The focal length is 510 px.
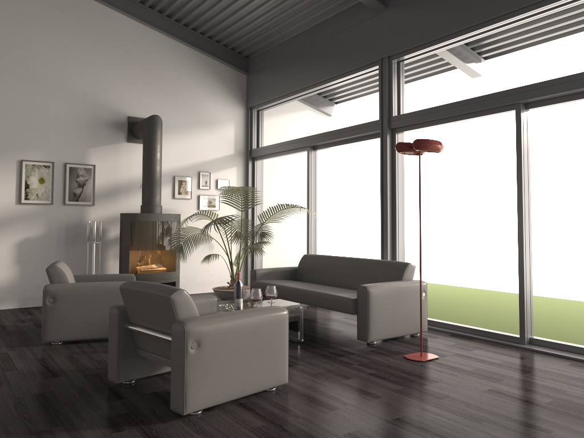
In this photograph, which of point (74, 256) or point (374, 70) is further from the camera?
point (74, 256)

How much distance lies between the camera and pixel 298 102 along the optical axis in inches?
365

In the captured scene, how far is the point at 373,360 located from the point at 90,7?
620cm

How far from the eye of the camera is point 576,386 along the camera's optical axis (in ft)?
11.2

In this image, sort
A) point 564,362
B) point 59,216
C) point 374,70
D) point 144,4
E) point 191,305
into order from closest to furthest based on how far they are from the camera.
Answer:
point 191,305 → point 564,362 → point 374,70 → point 59,216 → point 144,4

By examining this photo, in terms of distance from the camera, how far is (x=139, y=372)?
3.47m

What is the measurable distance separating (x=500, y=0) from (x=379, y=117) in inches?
72.0

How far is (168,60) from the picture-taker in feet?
25.7

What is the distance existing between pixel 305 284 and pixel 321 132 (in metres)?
4.50

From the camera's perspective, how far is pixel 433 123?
5460 millimetres

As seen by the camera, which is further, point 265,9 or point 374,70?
point 265,9

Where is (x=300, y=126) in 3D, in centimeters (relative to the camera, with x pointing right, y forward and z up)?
(15, 927, 133)

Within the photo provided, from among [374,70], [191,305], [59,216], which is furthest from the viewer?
[59,216]

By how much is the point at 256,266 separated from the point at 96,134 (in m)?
3.24

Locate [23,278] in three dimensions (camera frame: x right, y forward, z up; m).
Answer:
(-3.50, 6.58, -1.03)

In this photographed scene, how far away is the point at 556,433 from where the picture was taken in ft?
8.71

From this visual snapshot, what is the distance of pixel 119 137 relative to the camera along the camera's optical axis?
7363mm

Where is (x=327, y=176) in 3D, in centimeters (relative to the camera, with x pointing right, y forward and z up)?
(67, 959, 44)

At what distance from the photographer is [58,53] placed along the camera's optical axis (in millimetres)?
6932

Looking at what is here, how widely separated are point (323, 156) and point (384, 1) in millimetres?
3912

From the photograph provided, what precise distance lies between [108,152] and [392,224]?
13.7 ft

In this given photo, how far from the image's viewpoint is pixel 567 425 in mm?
2760

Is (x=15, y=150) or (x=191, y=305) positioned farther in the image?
(x=15, y=150)
